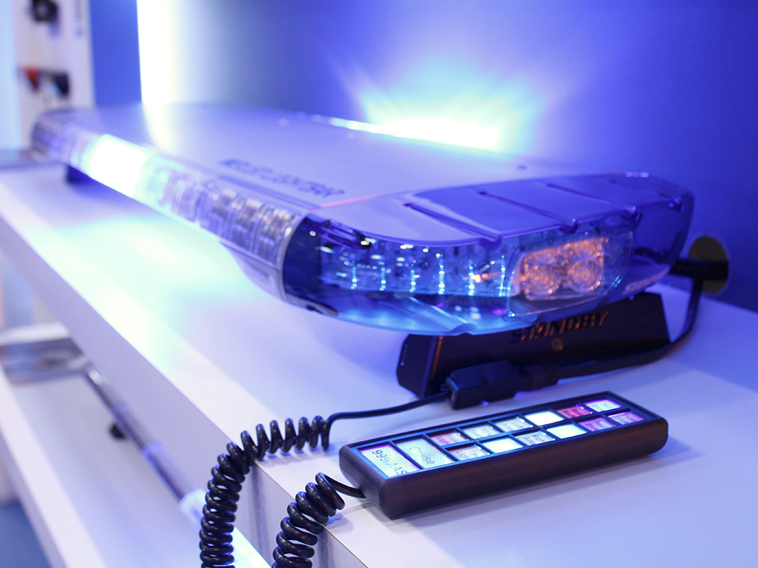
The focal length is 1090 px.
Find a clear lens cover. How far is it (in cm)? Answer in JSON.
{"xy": [490, 261], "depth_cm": 59.8}
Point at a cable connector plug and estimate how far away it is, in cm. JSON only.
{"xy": [496, 382], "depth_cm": 60.2}
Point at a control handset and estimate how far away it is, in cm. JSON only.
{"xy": [499, 451], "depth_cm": 52.5}
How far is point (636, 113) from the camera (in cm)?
85.9
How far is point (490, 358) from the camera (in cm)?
62.3
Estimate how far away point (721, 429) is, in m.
0.58
